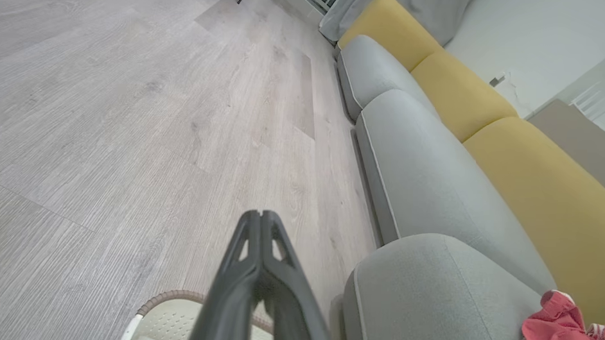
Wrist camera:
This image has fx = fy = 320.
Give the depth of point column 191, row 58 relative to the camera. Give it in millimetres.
Somewhere near 1170 millimetres.
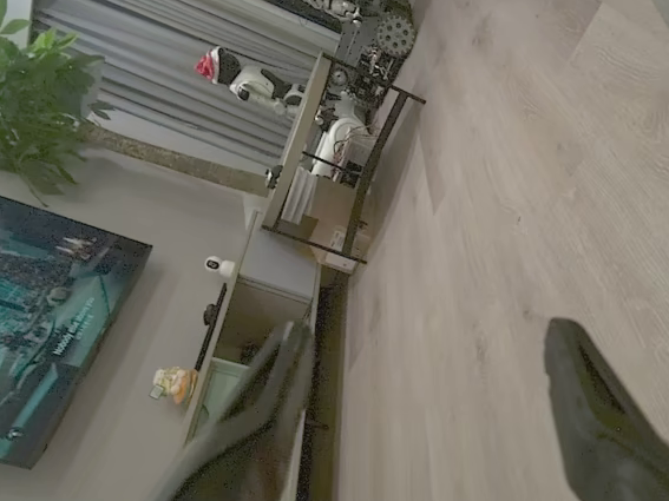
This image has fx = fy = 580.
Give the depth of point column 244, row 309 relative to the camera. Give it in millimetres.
Somewhere near 2481 millimetres.
